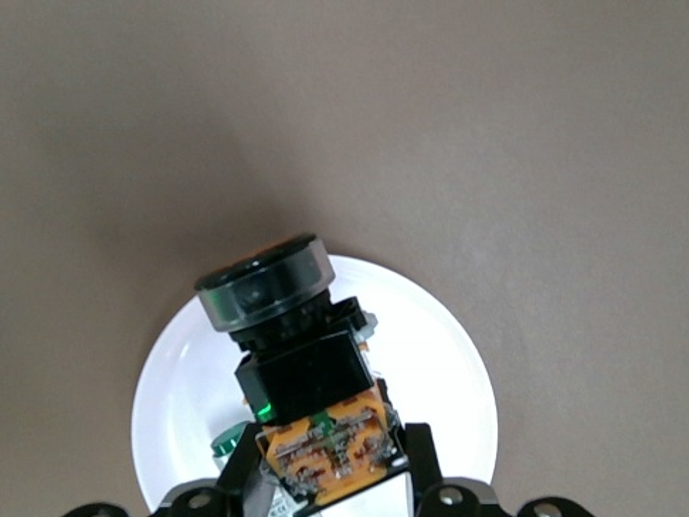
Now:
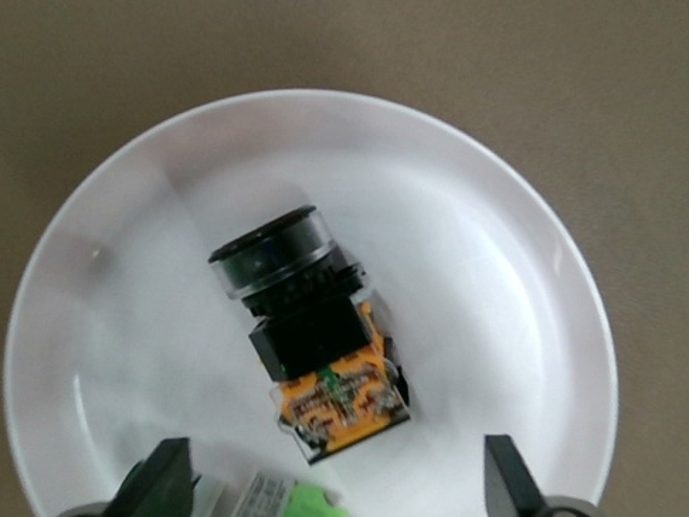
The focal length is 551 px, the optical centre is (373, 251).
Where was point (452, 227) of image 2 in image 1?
[412, 336]
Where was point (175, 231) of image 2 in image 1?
hidden
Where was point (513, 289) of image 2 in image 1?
[445, 375]
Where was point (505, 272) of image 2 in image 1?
[441, 365]
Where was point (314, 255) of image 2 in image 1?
moved
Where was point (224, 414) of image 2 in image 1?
hidden
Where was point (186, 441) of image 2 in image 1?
on the gripper
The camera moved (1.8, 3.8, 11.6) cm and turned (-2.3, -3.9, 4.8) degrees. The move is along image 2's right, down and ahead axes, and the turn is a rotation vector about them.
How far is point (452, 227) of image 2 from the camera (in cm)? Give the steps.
In image 1: (412, 336)
Lens distortion: small
With the camera's turn undone = (412, 336) rotated by (2.3, 3.9, -4.8) degrees = (456, 309)
Disparity in y = 309 - 227 = 82 px
Pixels from centre = 309 - 251 = 58 px
Depth = (focal length · move down - pixels from centre · move ahead) / disparity = (551 · 3.8 - 58 · 11.6) / 82 = (2093.8 - 672.8) / 82 = 1421 / 82 = 17.3 cm
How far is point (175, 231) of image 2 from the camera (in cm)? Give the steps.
In image 1: hidden, so can't triangulate
Depth ≈ 17.4 cm
